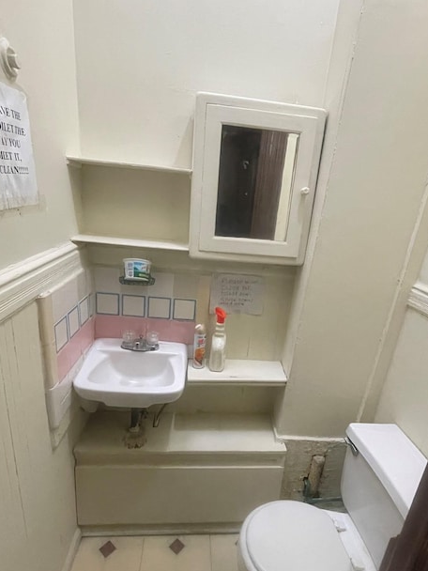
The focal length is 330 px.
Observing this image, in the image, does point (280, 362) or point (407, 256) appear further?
point (280, 362)

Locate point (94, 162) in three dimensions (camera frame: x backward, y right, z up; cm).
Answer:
(-119, -41, 42)

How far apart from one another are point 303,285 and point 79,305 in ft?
2.80

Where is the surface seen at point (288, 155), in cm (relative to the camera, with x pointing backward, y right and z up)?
(-122, 28, 47)

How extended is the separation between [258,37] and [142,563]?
6.91 ft

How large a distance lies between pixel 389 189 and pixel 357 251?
23cm

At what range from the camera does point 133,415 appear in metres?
1.35

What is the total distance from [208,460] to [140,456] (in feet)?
0.95

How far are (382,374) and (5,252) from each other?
4.41 ft

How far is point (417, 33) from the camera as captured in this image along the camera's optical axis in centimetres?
100

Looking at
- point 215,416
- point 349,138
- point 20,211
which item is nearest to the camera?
point 20,211

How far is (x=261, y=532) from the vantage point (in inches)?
39.8

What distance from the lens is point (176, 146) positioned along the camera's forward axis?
1306 mm

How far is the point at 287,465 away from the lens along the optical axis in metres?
1.41

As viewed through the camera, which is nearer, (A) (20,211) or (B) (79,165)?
(A) (20,211)

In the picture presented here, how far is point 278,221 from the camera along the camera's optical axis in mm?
1269

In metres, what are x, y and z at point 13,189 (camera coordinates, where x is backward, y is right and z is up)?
(-0.86, -0.49, 0.23)

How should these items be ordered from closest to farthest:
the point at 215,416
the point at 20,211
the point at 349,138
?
the point at 20,211 < the point at 349,138 < the point at 215,416

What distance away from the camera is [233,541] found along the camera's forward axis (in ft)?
4.61

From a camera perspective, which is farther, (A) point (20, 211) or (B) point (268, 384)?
(B) point (268, 384)

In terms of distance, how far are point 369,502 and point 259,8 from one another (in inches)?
68.4

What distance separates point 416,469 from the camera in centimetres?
96

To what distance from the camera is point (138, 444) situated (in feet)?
4.39
